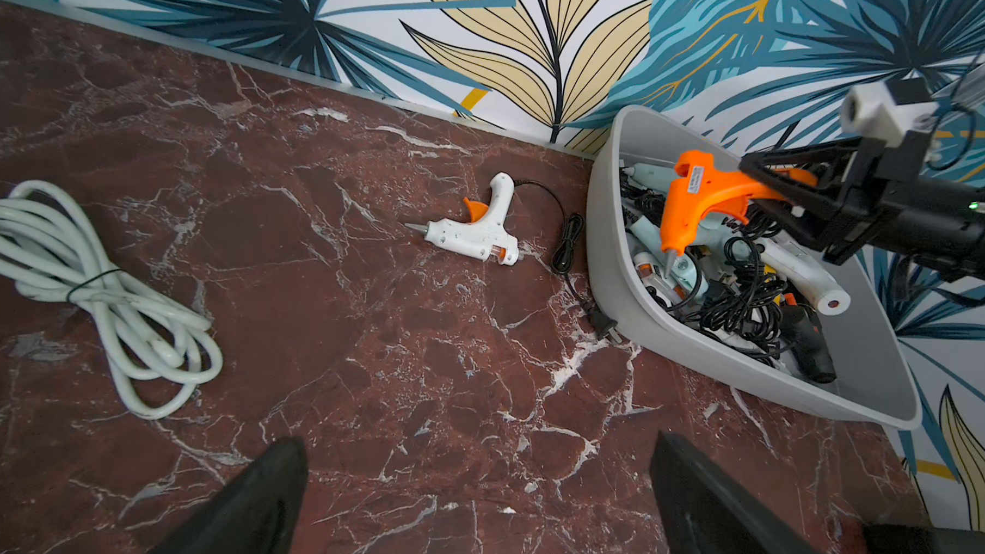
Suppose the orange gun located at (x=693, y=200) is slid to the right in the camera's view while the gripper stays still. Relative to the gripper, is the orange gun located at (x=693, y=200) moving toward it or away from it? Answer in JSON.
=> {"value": "away from it"}
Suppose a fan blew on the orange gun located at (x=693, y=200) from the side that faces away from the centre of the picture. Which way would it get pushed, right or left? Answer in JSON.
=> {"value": "left"}
